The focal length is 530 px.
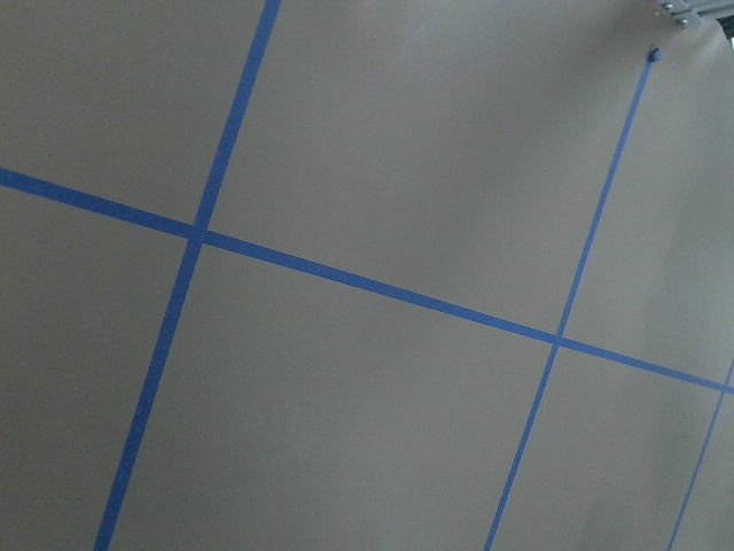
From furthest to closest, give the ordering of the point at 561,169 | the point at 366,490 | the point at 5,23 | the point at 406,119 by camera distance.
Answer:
1. the point at 561,169
2. the point at 366,490
3. the point at 406,119
4. the point at 5,23

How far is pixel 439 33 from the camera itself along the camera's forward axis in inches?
17.52

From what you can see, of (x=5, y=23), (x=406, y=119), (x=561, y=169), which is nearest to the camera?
(x=5, y=23)

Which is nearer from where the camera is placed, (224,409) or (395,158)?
(224,409)

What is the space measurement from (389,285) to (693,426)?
1.892ft

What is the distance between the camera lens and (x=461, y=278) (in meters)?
0.505

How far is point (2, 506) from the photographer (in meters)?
0.347

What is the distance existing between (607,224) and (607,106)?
126 mm

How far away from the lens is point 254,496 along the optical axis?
17.23 inches

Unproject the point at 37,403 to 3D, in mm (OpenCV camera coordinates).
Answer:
(-216, 82, 347)

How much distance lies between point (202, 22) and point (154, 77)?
0.164ft

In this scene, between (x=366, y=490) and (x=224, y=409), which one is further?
(x=366, y=490)

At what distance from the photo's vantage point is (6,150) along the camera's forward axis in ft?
1.035

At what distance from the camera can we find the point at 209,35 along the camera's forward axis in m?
0.359

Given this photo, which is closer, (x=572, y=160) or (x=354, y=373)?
(x=354, y=373)

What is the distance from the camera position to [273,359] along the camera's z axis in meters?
0.425

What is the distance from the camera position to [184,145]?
36.4cm

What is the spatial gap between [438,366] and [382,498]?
0.135 meters

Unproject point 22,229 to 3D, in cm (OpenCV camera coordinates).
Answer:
(-21.2, -3.0, 32.6)

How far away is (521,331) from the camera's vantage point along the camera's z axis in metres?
0.557

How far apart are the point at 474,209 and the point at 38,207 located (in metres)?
0.347

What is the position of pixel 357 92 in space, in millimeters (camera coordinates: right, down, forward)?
(-8, -146, 419)

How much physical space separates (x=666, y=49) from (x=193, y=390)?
60.1 centimetres
